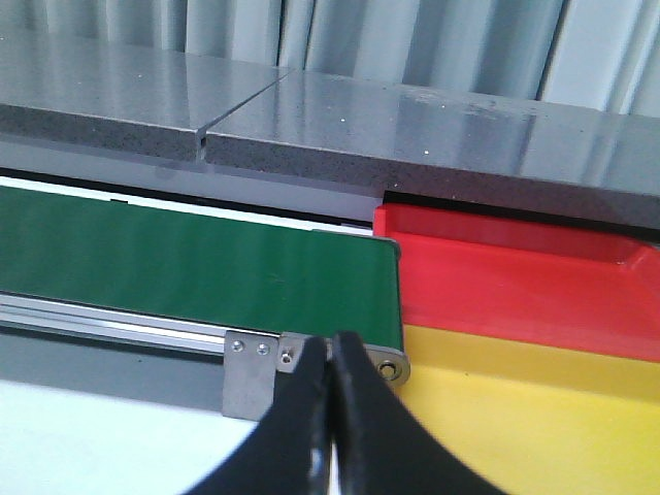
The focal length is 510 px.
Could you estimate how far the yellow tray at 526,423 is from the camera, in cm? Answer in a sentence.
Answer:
In this image, the depth of the yellow tray at 526,423 is roughly 35.6 cm.
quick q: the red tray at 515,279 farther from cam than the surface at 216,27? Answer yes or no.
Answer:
no
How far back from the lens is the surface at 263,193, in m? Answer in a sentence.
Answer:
The camera is separated from the surface at 263,193 by 0.626 m.
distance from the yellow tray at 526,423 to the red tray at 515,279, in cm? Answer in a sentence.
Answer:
A string stretched from the yellow tray at 526,423 to the red tray at 515,279 would measure 21.6 cm.
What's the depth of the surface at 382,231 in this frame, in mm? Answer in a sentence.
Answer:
The depth of the surface at 382,231 is 545 mm.
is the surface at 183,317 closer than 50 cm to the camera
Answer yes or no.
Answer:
yes
